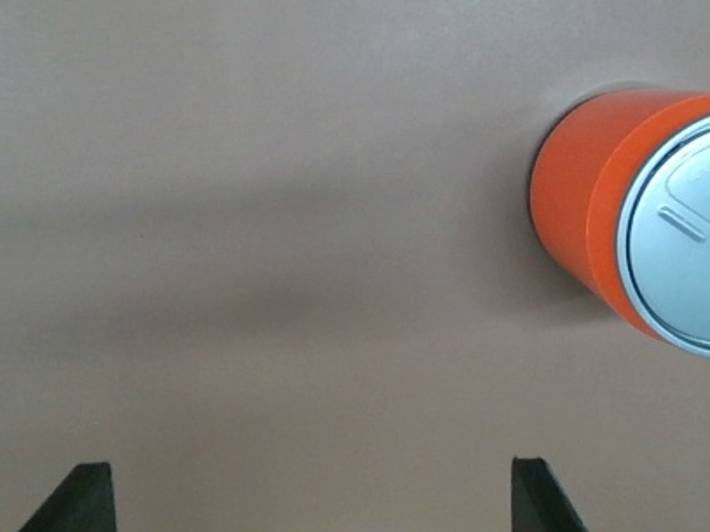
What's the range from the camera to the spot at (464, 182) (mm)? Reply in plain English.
By my estimate, the spot at (464, 182) is 617 mm from the camera.
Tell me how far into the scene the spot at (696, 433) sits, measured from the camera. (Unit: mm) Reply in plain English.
The distance from the camera to the spot at (696, 433) comes out to 679 mm.
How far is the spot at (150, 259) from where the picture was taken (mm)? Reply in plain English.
The depth of the spot at (150, 259) is 643 mm.
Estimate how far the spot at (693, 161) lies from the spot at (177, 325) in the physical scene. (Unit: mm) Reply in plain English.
distance from the spot at (177, 325) to the spot at (693, 161) is roughly 472 mm
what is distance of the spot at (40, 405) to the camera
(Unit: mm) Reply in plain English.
From the viewpoint of this photo, the spot at (40, 405) is 686 mm away.
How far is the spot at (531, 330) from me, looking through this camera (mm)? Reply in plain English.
From the lens, the spot at (531, 330) is about 654 mm away.
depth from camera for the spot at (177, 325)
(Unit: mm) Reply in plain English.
The estimated depth of the spot at (177, 325) from the camera is 660 mm.
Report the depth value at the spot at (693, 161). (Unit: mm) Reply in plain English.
In camera coordinates, the spot at (693, 161) has a depth of 412 mm.
